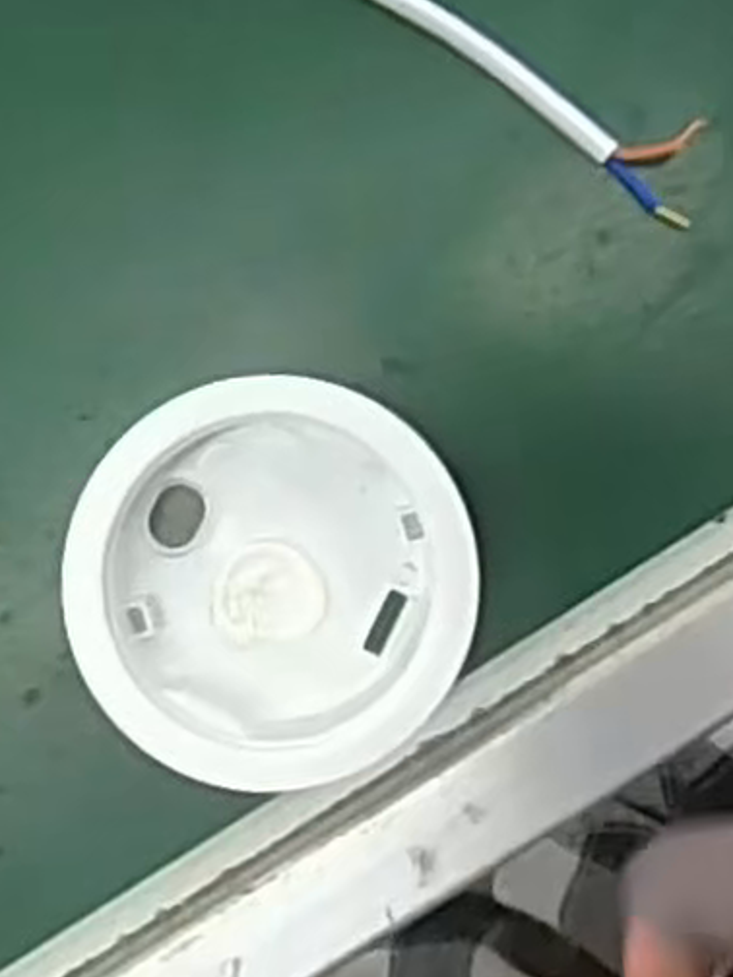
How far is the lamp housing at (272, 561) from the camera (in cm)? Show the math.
Opposite edges: (60, 585), (482, 585)
Real span ≈ 7.9 cm
Span in pixels = 482 - 60 = 422 px
Focal length ≈ 1460 px
Distance from the camera = focal length · real span / span in pixels = 1460 · 7.9 / 422 = 27.3 cm
